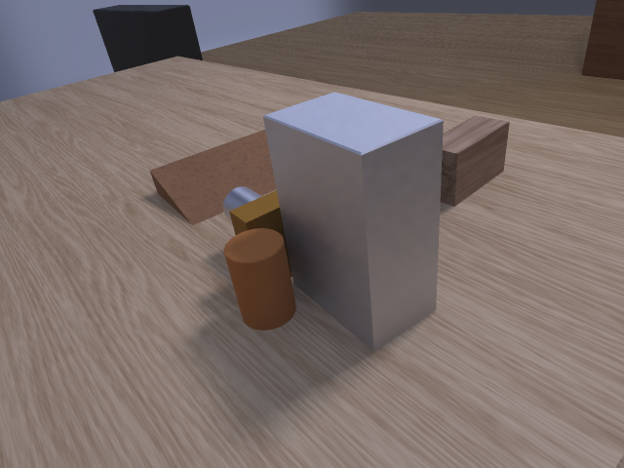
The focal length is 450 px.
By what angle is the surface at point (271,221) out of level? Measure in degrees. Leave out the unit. 90
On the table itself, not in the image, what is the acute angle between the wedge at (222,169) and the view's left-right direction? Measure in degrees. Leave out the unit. 36
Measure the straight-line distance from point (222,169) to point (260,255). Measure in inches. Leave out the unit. 8.4
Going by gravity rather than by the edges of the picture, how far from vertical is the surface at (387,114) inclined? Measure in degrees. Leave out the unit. 90
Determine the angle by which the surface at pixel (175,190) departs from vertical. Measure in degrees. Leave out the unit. 73
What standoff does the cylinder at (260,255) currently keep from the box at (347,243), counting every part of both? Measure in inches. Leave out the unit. 0.3
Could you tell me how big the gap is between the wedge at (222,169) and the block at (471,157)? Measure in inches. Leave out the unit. 4.3
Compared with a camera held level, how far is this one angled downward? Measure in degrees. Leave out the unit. 33
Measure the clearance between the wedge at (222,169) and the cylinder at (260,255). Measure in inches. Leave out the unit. 4.7
